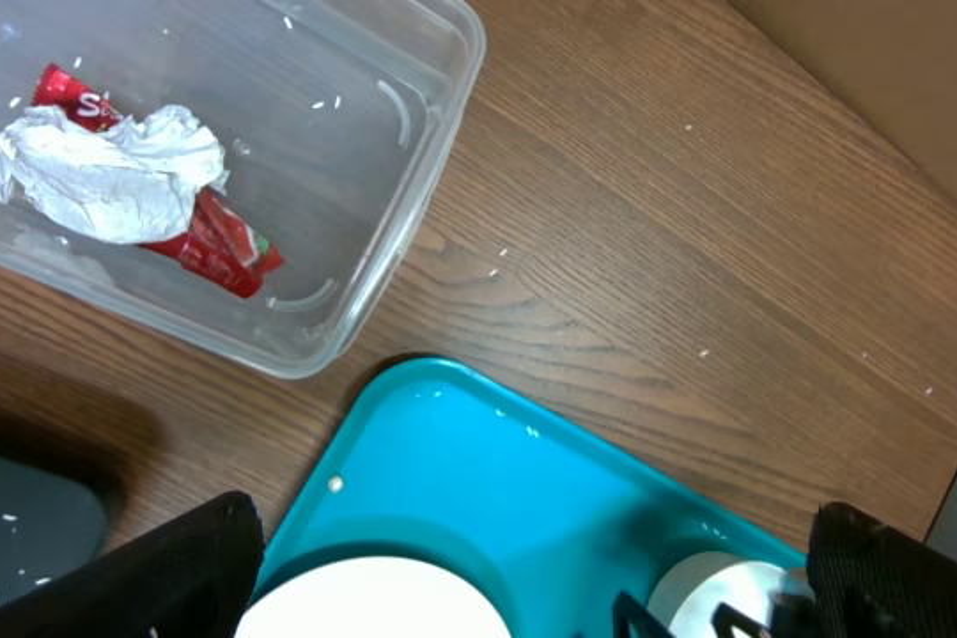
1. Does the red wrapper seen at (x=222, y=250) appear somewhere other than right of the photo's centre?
yes
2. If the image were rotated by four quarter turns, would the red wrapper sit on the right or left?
left
